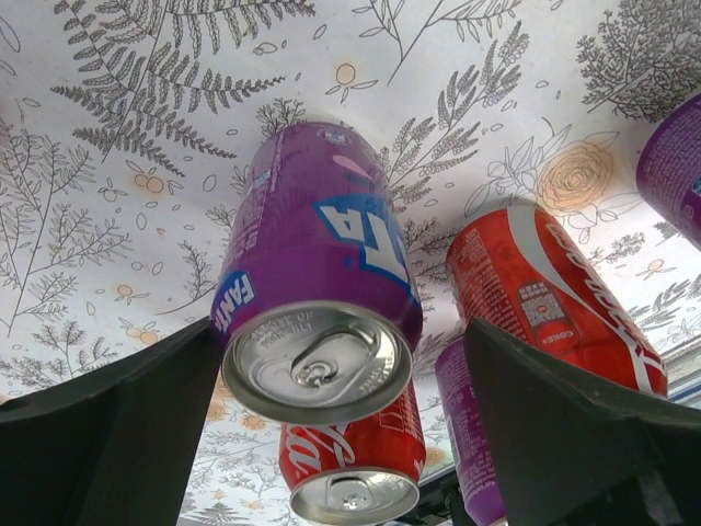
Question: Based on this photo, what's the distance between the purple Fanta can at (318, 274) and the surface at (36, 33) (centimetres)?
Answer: approx. 15.7 cm

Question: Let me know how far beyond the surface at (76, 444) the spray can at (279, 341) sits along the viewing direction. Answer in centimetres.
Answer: I can't find the spray can in this picture.

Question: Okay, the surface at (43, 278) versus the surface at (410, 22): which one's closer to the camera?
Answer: the surface at (410, 22)

